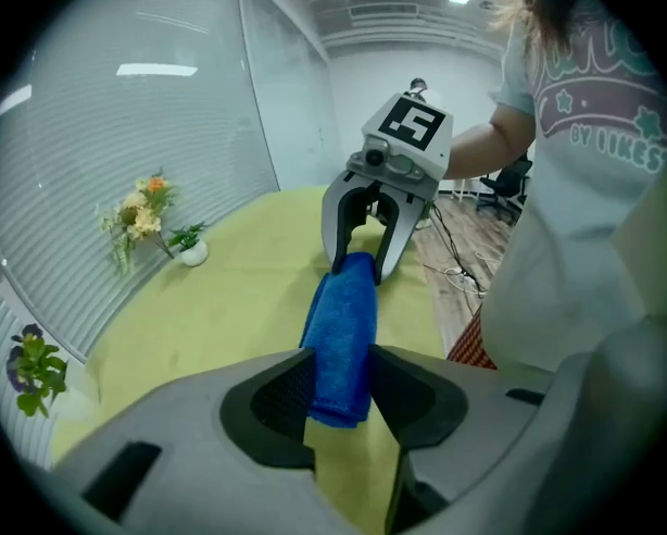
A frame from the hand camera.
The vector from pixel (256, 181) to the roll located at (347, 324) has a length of 85.7 centimetres.
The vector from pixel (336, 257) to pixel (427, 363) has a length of 11.7 centimetres.
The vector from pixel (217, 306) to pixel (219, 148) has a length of 65.7 centimetres.
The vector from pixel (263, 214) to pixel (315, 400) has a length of 51.9 centimetres.
